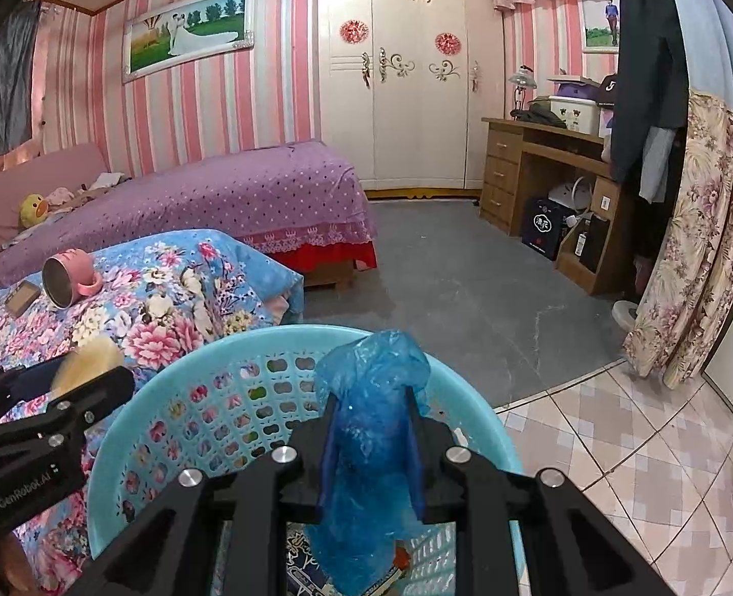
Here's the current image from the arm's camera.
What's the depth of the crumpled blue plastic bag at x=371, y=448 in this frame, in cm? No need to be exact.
Approximately 9 cm.
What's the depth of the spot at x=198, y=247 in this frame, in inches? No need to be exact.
Approximately 16 in.
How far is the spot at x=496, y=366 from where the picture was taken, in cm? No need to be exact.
Approximately 87 cm.
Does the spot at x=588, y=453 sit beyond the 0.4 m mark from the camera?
Yes.
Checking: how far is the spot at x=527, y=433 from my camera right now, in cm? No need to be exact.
Approximately 66 cm.
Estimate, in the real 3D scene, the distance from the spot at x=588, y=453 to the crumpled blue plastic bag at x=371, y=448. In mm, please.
Approximately 819 mm.
